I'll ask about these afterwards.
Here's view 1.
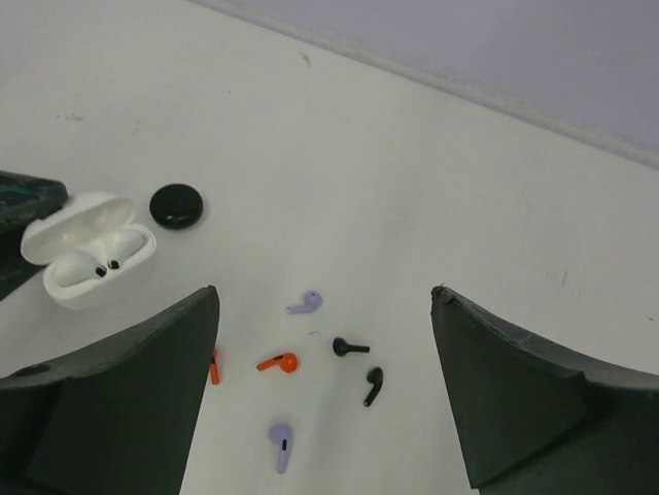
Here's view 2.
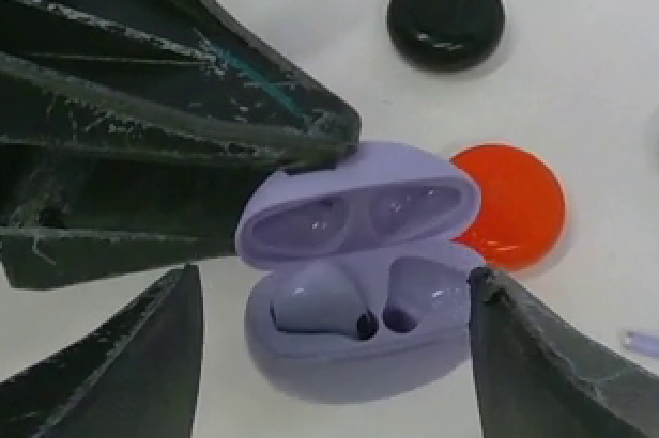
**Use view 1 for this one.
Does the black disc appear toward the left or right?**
left

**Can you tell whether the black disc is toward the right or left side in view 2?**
right

